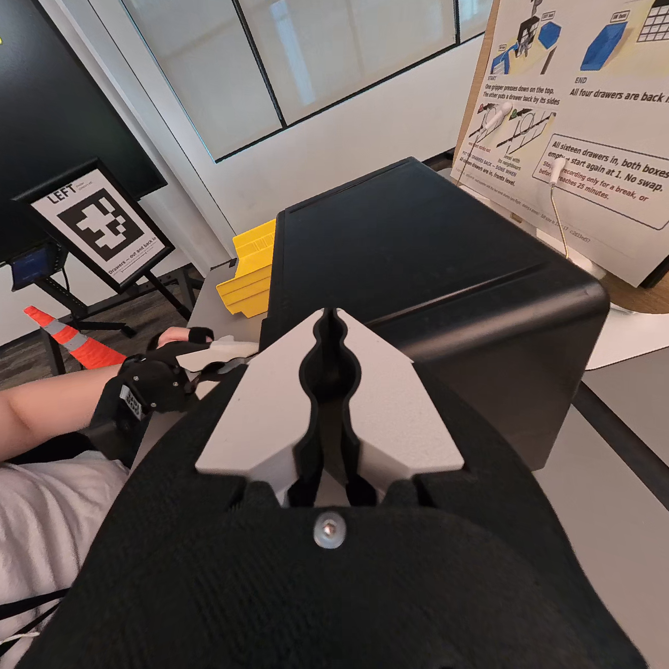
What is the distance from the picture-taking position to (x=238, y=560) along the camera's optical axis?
4.6 centimetres

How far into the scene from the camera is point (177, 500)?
0.06 m

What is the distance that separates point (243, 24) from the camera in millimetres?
2047

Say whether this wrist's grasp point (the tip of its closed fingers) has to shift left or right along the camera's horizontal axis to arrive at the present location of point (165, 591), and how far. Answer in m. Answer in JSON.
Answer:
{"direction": "left", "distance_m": 0.024}

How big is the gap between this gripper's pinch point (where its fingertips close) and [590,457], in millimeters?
274

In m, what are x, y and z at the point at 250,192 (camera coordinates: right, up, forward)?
(-0.811, 1.363, 2.695)

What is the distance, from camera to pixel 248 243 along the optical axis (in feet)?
2.25

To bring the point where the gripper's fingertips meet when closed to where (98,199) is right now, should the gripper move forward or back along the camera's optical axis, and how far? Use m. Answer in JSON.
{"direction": "forward", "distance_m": 0.664}

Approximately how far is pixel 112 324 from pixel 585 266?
2.83 metres

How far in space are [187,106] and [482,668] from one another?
318.0cm

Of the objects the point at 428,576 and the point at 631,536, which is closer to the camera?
the point at 428,576

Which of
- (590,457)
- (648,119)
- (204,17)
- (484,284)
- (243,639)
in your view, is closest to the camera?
(243,639)

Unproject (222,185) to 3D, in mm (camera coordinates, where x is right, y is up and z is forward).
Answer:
(-1050, 1392, 2630)

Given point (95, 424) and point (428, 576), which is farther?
point (95, 424)

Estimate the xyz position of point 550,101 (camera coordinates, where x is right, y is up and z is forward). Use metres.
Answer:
(0.186, 0.201, 0.242)

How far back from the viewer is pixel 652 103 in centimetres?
17.4

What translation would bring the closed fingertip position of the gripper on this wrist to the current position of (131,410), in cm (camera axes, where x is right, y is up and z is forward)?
(-21.8, -9.6, 15.0)

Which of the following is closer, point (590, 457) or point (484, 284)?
point (484, 284)

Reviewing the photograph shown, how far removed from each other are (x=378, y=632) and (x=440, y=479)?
30mm

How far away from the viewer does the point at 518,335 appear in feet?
0.40

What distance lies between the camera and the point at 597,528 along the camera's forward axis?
0.712 ft

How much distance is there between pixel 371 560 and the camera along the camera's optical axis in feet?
0.15

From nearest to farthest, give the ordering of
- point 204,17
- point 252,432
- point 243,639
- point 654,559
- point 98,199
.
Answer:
point 243,639 < point 252,432 < point 654,559 < point 98,199 < point 204,17

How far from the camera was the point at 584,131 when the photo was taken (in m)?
0.21

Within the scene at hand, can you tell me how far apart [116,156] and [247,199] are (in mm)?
1616

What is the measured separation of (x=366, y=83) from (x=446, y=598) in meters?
3.17

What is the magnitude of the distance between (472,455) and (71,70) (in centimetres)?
171.5
